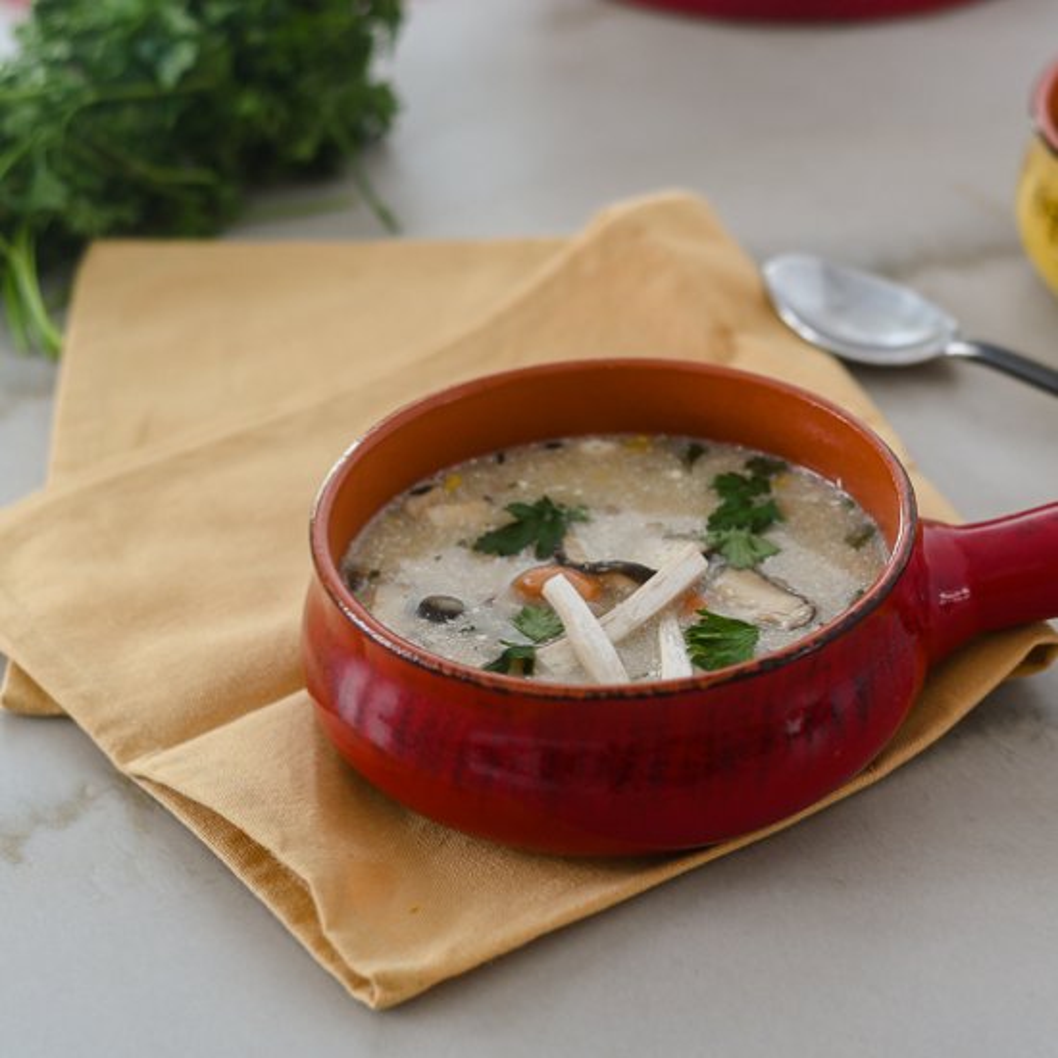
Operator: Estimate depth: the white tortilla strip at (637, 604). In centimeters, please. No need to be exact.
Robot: 65cm
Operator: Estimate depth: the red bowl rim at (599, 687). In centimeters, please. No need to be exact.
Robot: 60cm
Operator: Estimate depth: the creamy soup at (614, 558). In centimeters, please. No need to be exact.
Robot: 68cm
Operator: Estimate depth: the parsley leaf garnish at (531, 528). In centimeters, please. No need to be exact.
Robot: 69cm
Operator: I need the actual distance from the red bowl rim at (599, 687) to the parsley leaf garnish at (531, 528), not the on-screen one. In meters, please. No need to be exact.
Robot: 0.10m
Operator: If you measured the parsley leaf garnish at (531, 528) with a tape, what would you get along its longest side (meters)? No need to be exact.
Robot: 0.03m
